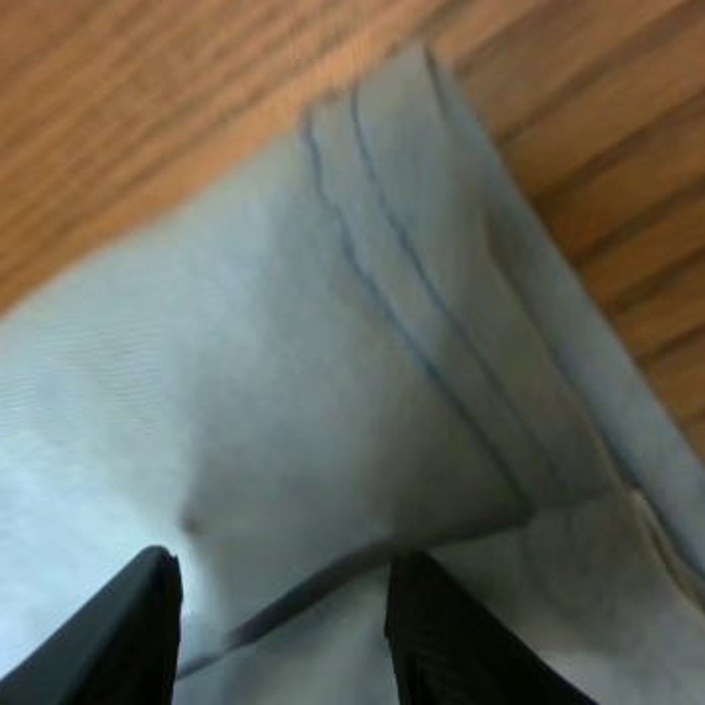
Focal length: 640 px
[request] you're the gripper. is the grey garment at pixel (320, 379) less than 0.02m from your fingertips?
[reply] No
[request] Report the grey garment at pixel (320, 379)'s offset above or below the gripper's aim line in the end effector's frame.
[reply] Up 0.021m
